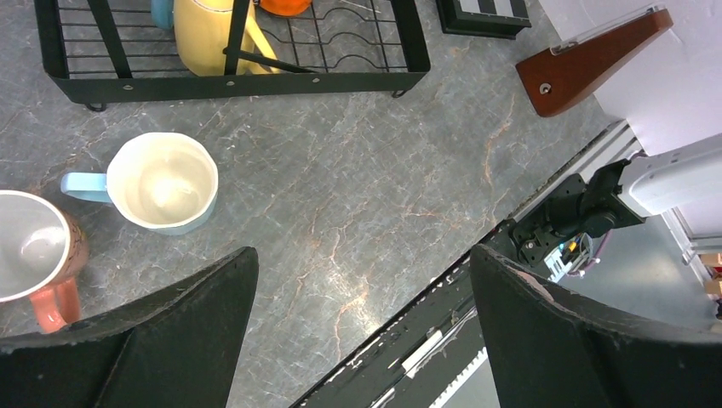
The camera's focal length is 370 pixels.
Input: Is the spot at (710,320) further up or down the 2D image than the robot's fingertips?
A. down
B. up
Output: A
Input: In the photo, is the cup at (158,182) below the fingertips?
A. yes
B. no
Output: B
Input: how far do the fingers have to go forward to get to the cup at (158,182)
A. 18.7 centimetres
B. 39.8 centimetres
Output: A
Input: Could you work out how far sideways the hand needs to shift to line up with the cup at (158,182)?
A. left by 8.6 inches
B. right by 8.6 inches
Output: A
